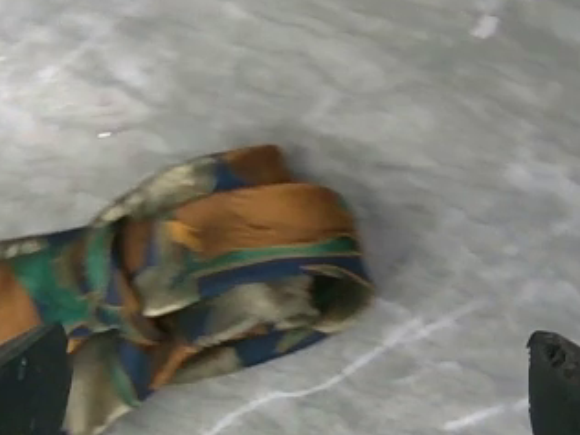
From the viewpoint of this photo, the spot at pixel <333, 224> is 25.3 cm away.
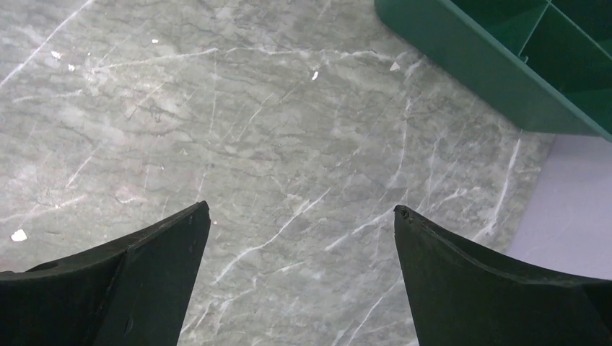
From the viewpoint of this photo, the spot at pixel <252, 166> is 26.8 cm away.
